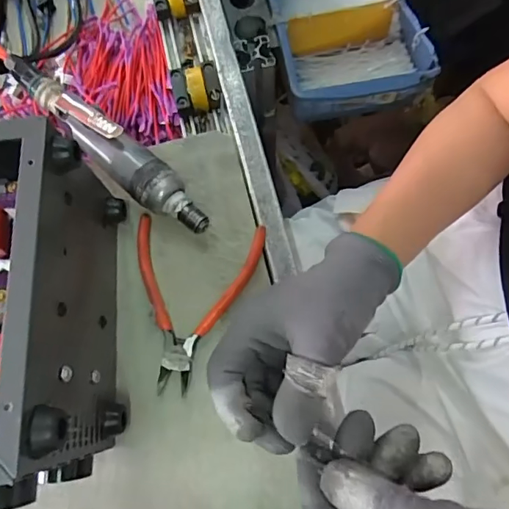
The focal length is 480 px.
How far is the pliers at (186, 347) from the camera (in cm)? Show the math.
Edge pixels: (264, 227), (159, 393)
True size across the view ≈ 16.2 cm
Size in pixels = √((264 - 159)² + (393 - 227)²) = 196 px
Distance = focal length · true size / size in pixels = 480 · 16.2 / 196 = 39.7 cm
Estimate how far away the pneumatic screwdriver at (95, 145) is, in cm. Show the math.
Edge pixels: (4, 61), (207, 229)
True size across the view ≈ 23.8 cm
Size in pixels = √((207 - 4)² + (229 - 61)²) = 264 px
Distance = focal length · true size / size in pixels = 480 · 23.8 / 264 = 43.3 cm
